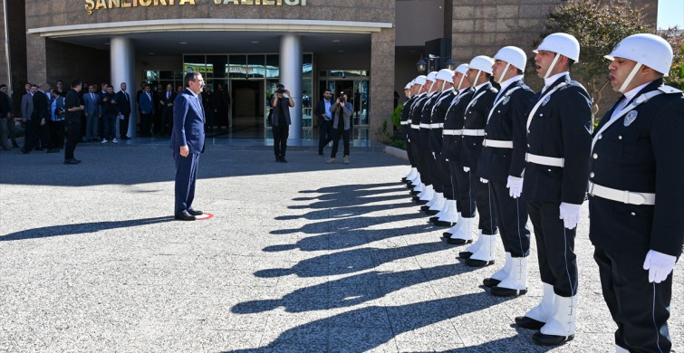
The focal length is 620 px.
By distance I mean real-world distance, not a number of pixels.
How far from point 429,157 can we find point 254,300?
4898mm

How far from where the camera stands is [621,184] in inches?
126

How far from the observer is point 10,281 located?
5293mm

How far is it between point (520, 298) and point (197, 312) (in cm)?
258

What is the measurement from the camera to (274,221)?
8.21 m

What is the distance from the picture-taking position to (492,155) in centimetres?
518

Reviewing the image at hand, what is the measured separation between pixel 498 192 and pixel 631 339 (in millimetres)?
2082

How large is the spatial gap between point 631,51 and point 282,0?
19.3m

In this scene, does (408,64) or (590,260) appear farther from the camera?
(408,64)

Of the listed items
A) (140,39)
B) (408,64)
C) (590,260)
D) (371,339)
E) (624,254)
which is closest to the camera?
(624,254)

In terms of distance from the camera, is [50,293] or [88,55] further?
[88,55]

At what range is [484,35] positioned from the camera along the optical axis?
79.5 ft

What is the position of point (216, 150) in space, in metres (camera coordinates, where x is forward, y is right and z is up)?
(19.20, -3.92, 0.80)

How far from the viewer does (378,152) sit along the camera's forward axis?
19516mm

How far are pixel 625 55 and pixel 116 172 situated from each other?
11871mm

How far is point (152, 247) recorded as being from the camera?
6.59 m

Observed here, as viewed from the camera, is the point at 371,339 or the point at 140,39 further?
the point at 140,39

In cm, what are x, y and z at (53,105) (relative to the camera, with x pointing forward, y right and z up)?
(1786, -834, 206)

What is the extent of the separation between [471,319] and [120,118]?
63.8ft

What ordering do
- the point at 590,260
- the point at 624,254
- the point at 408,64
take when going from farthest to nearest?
the point at 408,64 > the point at 590,260 > the point at 624,254

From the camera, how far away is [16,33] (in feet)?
95.6

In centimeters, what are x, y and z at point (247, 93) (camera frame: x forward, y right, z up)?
(3381, -517, 455)

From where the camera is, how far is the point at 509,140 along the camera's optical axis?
201 inches
